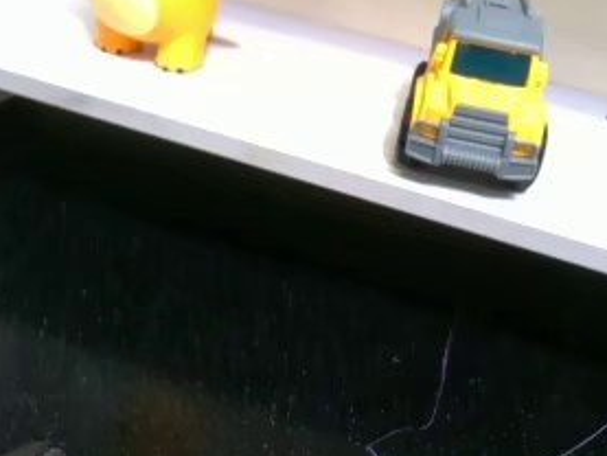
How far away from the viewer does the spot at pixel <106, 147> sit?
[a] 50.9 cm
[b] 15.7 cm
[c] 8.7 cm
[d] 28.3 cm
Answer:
a
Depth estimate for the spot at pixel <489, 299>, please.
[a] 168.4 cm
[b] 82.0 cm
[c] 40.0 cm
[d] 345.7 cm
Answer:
c
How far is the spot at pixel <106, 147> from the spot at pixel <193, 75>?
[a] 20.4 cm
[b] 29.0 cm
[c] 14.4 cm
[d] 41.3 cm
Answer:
c
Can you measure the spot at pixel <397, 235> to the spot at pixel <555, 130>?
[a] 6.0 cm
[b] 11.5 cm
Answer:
b
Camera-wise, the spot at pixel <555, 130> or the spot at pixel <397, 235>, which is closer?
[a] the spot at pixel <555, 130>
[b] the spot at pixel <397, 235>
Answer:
a
